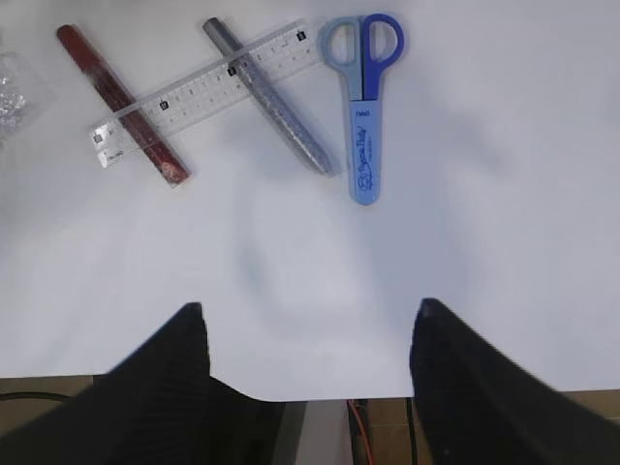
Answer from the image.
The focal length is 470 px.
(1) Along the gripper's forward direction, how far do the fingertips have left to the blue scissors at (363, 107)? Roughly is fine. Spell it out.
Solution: eight inches
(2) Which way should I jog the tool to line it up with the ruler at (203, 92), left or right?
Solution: left
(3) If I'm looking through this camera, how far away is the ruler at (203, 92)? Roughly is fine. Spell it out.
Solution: twelve inches
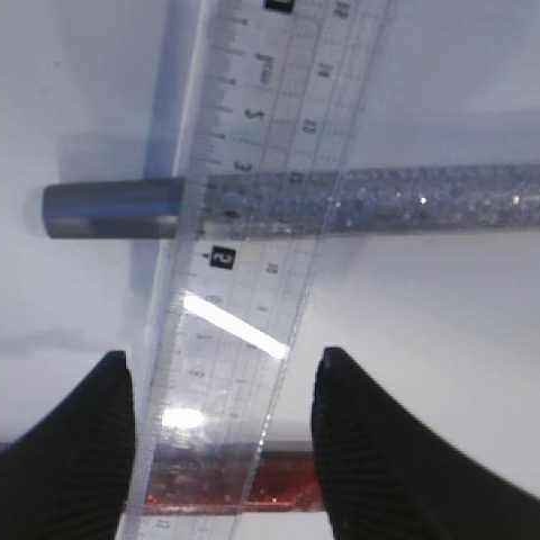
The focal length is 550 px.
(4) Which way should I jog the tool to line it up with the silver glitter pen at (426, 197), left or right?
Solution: right
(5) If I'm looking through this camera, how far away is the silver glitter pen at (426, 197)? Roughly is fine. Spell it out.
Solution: four inches
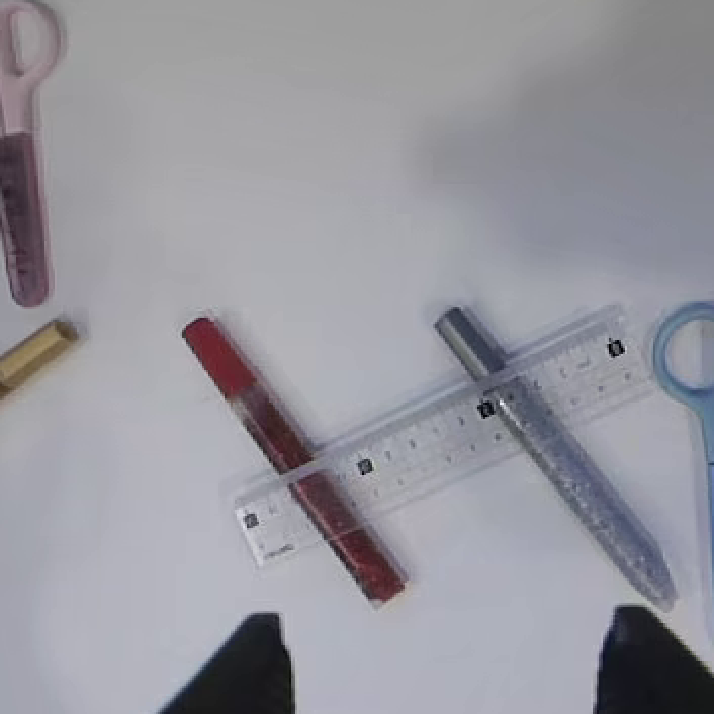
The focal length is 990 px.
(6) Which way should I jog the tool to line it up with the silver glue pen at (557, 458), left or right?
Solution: right
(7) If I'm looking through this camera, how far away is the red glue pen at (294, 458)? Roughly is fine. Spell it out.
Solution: fifteen inches
